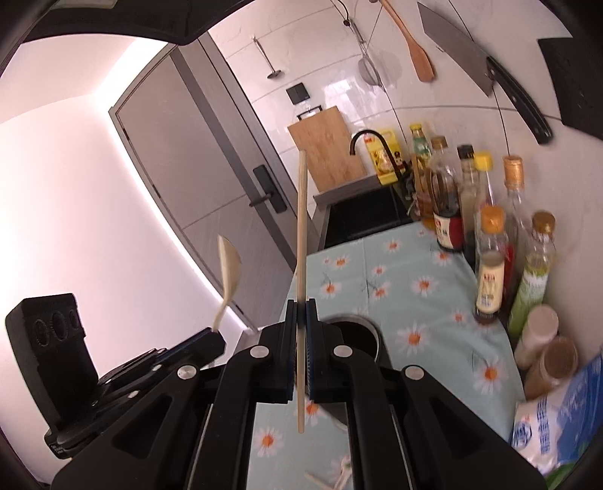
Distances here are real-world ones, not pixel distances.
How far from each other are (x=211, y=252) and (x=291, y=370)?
61.88 inches

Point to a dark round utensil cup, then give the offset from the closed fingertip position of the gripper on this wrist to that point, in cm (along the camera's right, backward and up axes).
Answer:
(358, 332), offset (6.7, -11.9, -5.8)

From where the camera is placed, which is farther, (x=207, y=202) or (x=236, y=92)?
(x=207, y=202)

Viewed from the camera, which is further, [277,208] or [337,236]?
[277,208]

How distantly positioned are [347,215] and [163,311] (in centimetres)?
127.8

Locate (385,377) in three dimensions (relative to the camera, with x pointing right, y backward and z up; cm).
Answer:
(3.2, -7.3, -4.7)

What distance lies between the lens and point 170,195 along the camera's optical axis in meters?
1.321

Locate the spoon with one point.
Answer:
(229, 271)

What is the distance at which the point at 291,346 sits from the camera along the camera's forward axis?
0.087 m

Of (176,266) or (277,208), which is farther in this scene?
(176,266)

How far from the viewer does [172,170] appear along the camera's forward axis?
122.5 centimetres

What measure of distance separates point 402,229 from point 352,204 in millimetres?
443

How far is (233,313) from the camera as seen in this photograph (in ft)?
6.042

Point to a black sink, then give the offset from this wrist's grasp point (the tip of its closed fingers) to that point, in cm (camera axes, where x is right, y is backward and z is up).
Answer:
(366, 219), offset (31.9, -94.1, 18.4)

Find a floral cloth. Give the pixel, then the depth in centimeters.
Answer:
(415, 287), 44.1 centimeters

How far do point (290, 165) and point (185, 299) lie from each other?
114.9cm

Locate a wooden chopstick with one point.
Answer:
(302,226)

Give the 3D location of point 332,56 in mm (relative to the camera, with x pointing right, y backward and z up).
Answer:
(148, -754, 862)

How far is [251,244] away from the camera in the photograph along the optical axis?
1434 mm

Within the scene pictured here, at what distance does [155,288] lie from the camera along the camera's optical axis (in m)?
1.288

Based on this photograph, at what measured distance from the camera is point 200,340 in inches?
5.31

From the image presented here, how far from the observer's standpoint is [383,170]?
0.957 meters
